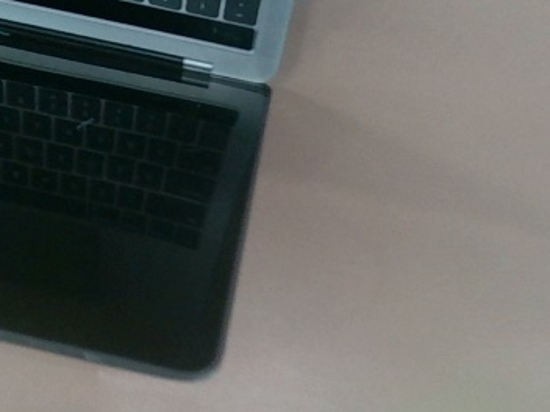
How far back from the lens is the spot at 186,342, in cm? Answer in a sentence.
From the viewpoint of this photo, the spot at 186,342 is 15.5 cm away.
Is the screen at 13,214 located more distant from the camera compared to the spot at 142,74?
No.
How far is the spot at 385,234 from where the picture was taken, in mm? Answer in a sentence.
The camera is separated from the spot at 385,234 by 376 mm.
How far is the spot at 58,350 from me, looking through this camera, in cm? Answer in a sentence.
The spot at 58,350 has a depth from the camera of 14.6 cm.
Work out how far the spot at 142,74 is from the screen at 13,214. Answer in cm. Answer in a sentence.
Between the spot at 142,74 and the screen at 13,214, the distance is 13.7 cm.
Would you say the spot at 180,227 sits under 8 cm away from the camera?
No.
